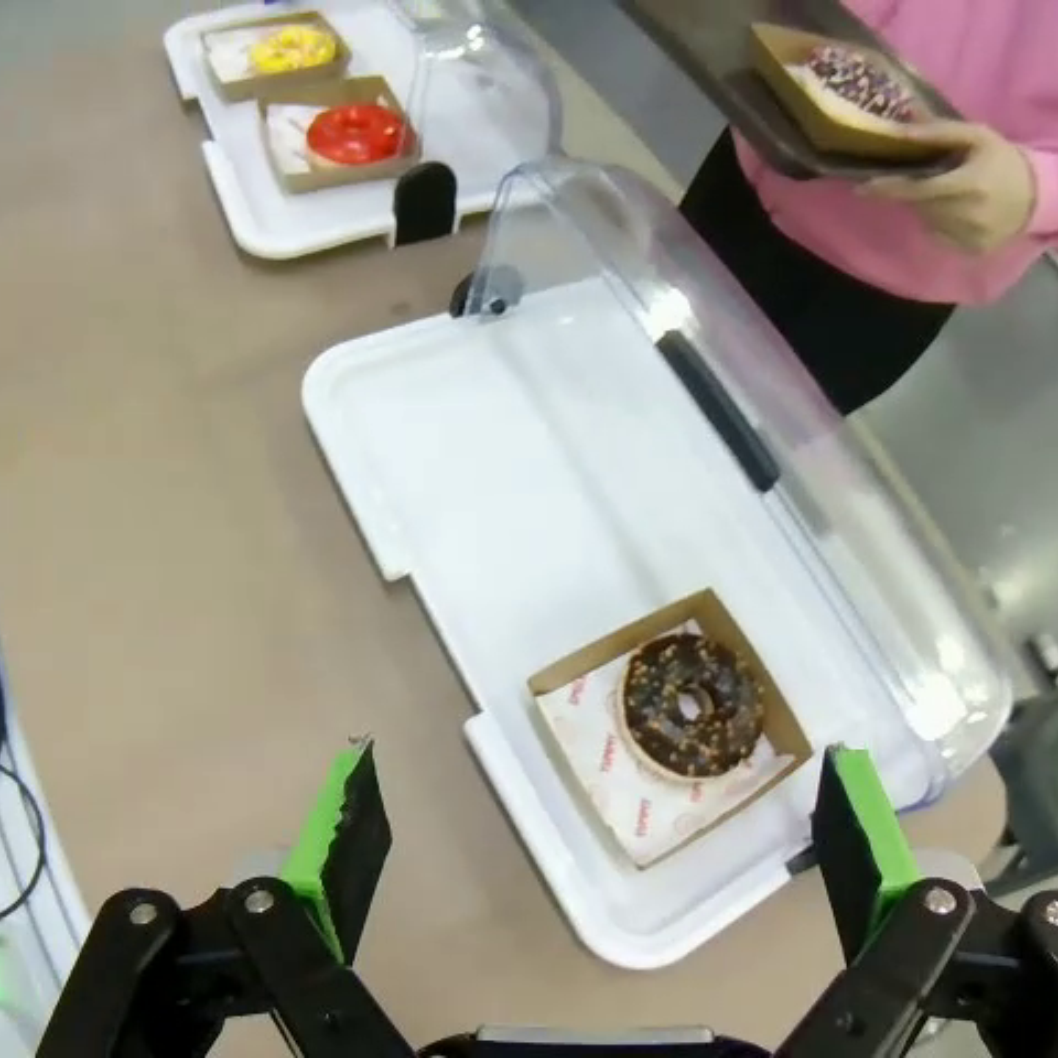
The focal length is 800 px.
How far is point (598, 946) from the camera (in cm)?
40.8
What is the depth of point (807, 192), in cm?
75.9
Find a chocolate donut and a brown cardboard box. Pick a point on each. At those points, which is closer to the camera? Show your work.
Chocolate donut: at (693, 748), depth: about 46.0 cm
Brown cardboard box: at (774, 45), depth: about 51.2 cm
Compare the depths: 46.0 < 51.2
Closer to the camera: chocolate donut
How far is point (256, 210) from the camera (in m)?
0.604
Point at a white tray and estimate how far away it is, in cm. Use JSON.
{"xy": [477, 131], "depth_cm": 60.2}
